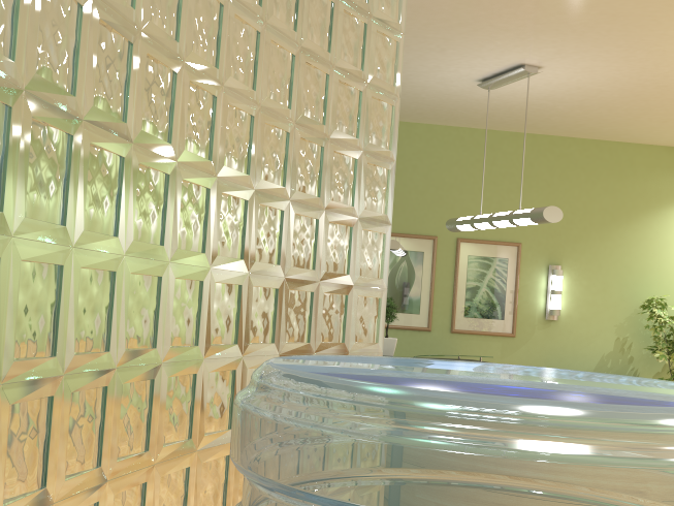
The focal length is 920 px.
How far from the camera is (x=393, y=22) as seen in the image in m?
2.86

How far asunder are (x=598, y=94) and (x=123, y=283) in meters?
7.00

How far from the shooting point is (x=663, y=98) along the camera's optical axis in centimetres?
794

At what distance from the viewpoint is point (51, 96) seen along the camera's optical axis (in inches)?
52.3

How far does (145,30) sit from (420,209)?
8.05 metres

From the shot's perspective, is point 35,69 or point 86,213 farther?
point 86,213

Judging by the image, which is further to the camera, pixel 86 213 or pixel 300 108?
pixel 300 108

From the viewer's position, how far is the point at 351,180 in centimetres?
268

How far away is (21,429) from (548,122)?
8.45 m

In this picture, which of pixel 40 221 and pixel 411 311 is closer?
pixel 40 221

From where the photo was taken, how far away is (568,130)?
9532 millimetres

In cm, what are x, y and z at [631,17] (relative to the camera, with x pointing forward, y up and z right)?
(592, 150, 187)

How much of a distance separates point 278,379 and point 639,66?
7.12 metres

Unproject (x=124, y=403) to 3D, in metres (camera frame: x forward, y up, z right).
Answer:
(1.66, -0.27, -0.39)

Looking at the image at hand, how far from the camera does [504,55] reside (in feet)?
22.8

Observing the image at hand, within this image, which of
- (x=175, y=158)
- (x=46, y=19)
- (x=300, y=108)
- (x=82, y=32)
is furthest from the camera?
(x=300, y=108)

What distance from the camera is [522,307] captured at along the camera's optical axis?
9700 mm

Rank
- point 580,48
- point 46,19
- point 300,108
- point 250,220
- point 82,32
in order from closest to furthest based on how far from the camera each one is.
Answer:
point 46,19 < point 82,32 < point 250,220 < point 300,108 < point 580,48

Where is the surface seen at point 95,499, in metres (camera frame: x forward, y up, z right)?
(1.55, -0.42, -0.42)

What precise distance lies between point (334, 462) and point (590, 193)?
986cm

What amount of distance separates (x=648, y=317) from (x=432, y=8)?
4856 millimetres

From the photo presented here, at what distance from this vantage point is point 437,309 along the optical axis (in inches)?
378

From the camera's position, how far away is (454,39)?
6.66 metres
